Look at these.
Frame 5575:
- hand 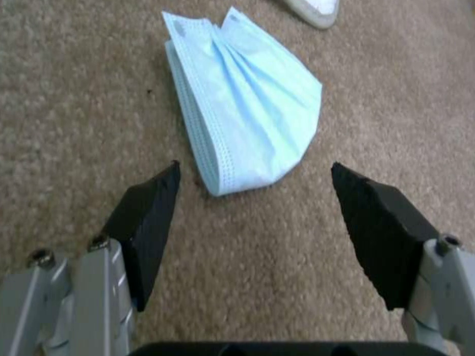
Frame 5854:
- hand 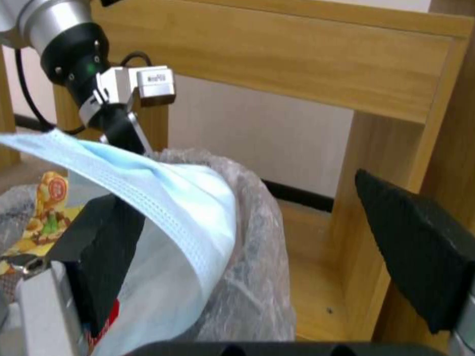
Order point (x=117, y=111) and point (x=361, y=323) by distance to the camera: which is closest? Point (x=117, y=111)
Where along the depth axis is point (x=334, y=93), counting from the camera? 30.2cm
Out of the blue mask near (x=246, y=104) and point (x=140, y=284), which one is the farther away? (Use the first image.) The blue mask near (x=246, y=104)
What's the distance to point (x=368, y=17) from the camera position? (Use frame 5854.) 26.4cm
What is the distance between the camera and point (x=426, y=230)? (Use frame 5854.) 8.0cm
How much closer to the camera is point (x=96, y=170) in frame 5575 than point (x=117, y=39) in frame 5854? 21.1cm
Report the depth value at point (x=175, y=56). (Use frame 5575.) 13.7cm
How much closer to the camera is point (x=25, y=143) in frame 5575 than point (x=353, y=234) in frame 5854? 39.0cm
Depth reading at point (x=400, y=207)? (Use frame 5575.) 9.4cm
